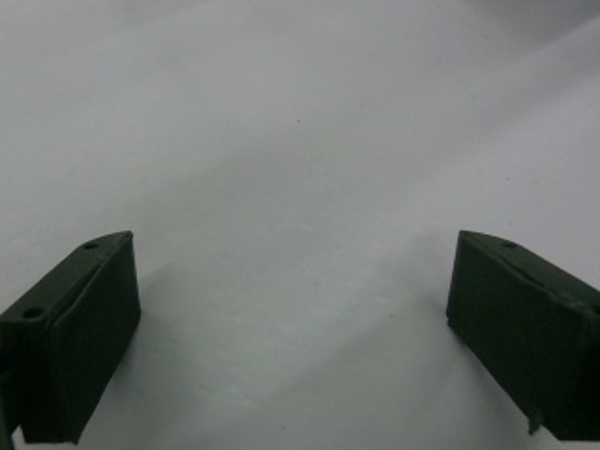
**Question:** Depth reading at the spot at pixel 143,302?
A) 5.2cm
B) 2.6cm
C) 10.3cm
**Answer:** C

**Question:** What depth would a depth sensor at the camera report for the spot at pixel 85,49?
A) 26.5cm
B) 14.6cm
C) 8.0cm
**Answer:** B

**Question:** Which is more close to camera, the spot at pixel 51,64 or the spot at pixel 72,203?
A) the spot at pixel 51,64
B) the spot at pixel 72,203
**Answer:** B

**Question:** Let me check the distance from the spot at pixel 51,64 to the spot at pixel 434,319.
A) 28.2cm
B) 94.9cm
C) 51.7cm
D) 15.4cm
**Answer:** D

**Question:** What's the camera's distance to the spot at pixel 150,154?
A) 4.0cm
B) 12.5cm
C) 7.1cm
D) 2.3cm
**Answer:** B

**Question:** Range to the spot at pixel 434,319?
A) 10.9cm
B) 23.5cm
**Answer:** A

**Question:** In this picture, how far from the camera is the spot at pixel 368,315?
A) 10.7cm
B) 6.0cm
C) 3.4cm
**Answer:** A

